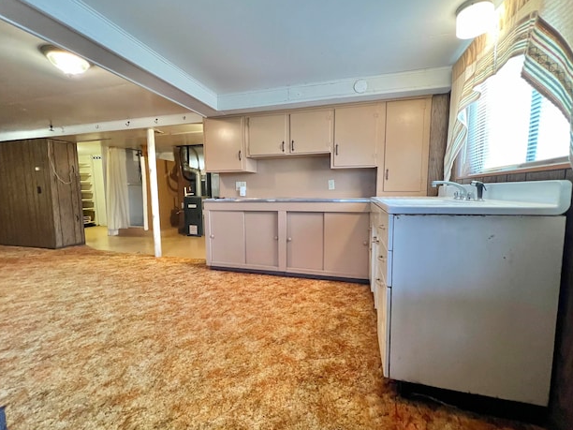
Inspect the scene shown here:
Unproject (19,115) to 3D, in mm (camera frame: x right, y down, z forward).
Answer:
(-3929, -1463, 3782)

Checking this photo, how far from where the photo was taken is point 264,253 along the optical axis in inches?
119

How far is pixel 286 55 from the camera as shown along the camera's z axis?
2168 millimetres

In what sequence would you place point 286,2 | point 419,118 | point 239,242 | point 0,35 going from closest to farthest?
point 286,2 < point 0,35 < point 419,118 < point 239,242

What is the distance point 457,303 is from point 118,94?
12.3 ft

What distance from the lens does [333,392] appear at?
1227mm

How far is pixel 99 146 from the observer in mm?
6269

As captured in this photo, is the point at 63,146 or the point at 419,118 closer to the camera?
the point at 419,118

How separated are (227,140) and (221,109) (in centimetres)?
39

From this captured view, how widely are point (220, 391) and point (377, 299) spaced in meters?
1.06

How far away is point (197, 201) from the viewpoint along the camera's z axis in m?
5.81

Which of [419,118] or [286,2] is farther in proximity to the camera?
[419,118]

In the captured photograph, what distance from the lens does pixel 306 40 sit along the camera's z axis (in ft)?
6.38

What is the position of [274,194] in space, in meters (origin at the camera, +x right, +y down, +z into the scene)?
(-0.16, -0.28, 3.45)

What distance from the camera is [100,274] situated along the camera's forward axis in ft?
10.3

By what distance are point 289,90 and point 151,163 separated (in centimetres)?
239

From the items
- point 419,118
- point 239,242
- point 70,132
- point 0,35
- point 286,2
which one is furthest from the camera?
point 70,132

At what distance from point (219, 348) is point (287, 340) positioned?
43cm

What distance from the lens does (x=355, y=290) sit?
248 cm

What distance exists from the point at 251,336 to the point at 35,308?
6.60 ft

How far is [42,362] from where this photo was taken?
4.98 feet

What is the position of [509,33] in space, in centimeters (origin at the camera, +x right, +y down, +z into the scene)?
(113, -92, 125)

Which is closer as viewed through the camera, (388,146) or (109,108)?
(388,146)
